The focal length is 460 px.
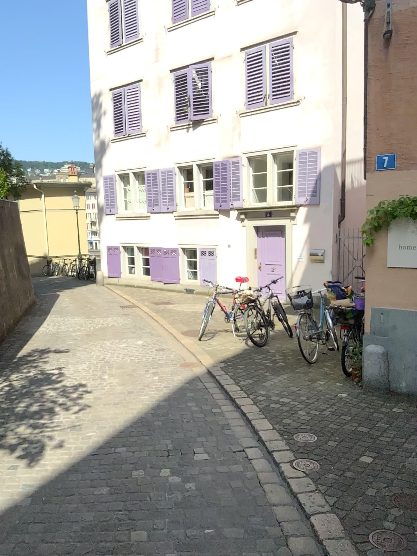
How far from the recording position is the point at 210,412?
4430 mm

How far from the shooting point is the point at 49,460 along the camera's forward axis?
3424 mm

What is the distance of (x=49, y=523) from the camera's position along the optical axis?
2.64m

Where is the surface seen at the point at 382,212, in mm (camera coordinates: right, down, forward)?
(1774, -652, 4770)

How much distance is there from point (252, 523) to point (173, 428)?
1509 millimetres

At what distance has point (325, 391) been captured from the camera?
495cm

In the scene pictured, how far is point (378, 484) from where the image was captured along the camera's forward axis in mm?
2982

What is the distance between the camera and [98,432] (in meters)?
3.97

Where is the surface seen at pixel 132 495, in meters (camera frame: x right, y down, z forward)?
(-0.49, 1.39, 2.96)

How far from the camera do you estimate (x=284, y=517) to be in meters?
2.72

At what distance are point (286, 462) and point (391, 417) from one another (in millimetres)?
1369

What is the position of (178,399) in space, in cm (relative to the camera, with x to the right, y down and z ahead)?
(-32, 127, 480)

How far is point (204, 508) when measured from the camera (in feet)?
9.25

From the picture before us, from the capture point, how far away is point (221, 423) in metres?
4.16
